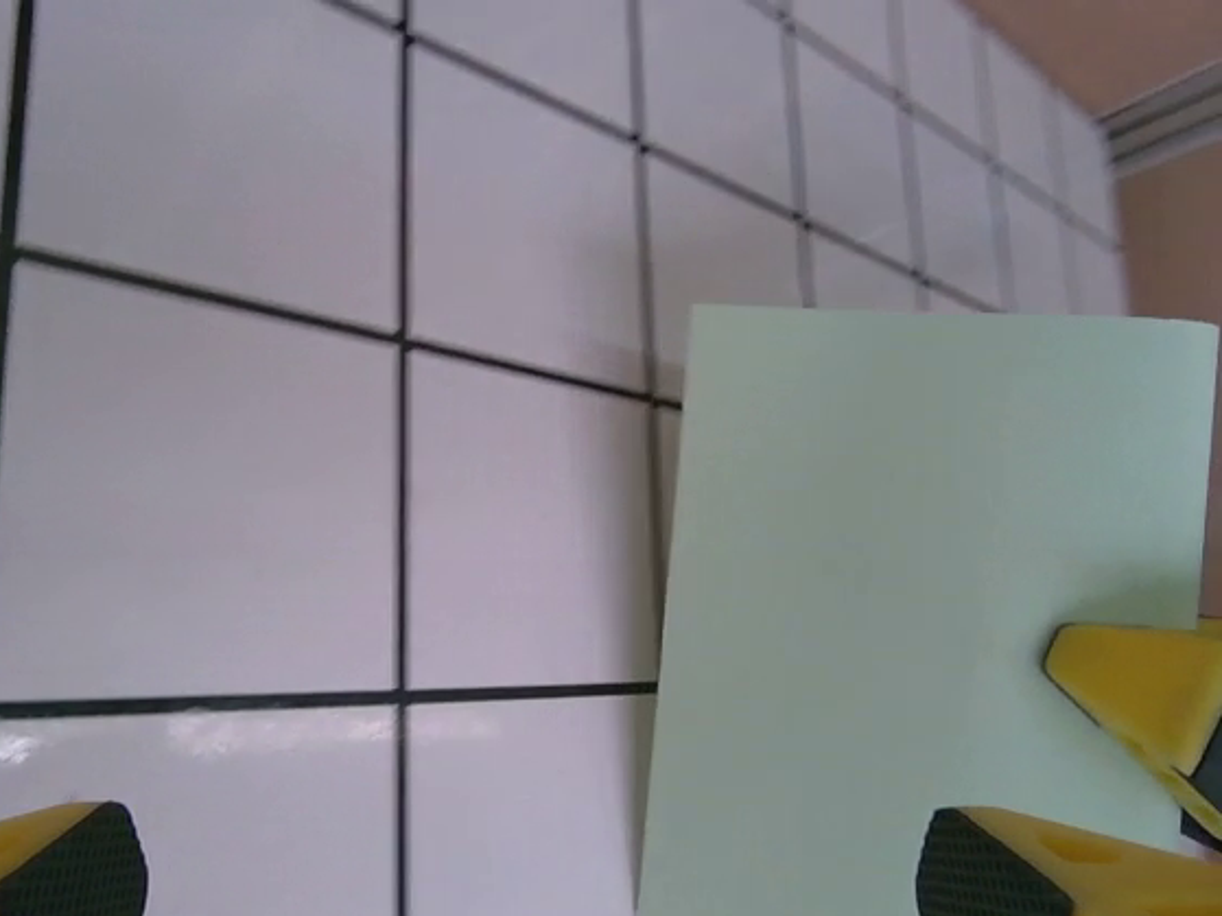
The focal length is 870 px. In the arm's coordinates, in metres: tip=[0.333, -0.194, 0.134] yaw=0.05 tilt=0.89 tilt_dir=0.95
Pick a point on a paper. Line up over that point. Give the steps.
Paper: pixel (912, 492)
Where the gripper would land: (181, 766)
Error right in the picture ≈ 0.169 m
Error up in the picture ≈ 0.072 m
Picture right, in the arm's axes = (cos(yaw), sin(yaw)) = (cos(0.05), sin(0.05)) = (0.999, 0.050)
Picture up, in the arm's axes = (-sin(yaw), cos(yaw)) = (-0.050, 0.999)
Move = error right · picture right + error up · picture up = 0.169 · (0.999, 0.050) + 0.072 · (-0.050, 0.999) = (0.165, 0.080) m
New position = tip + move = (0.333, -0.194) + (0.165, 0.080) = (0.498, -0.114) m
Distance to move = √(0.165² + 0.080²) = 0.183 m
Lined up already (within 0.02 m)? 0.183 ≥ 0.02, so no
